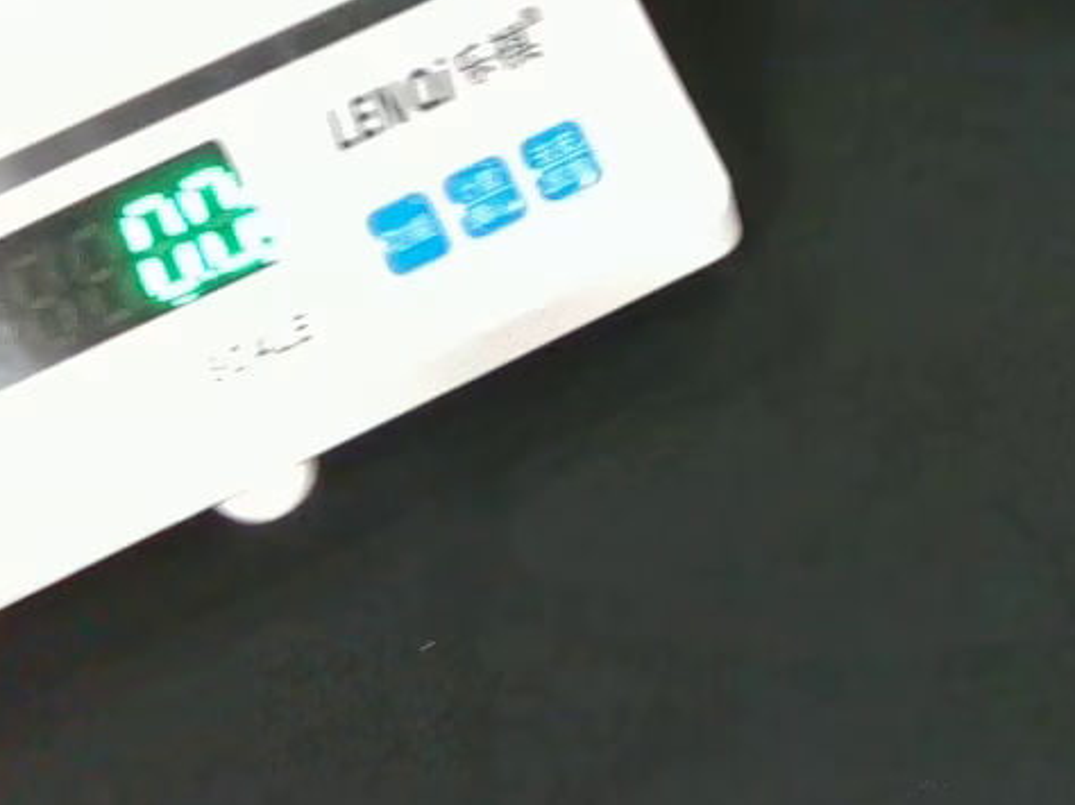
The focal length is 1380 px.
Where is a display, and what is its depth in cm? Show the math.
Location: (173, 234)
Edge pixels: (67, 209), (124, 332)
Size in pixels = sqrt((124 - 67)^2 + (332 - 209)^2) = 136 px
True size ≈ 2.5 cm
Distance from the camera = focal length * true size / size in pixels = 1380 * 2.5 / 136 = 25.4 cm
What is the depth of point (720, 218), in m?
0.267
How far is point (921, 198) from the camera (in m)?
0.279
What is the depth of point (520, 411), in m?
0.277
